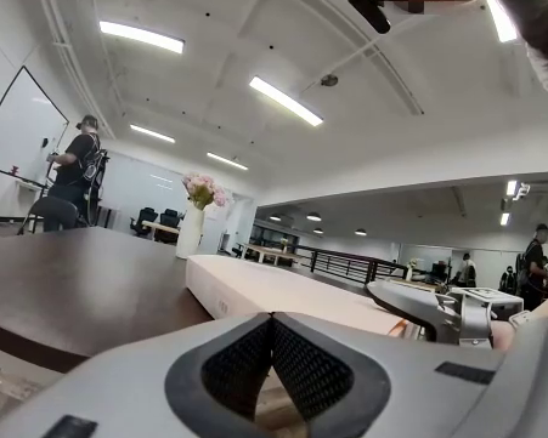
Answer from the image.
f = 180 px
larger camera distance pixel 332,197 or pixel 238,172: Pixel 238,172
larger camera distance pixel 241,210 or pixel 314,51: Pixel 241,210
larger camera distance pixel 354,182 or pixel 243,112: Pixel 243,112
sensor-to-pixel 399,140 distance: 8.7 ft
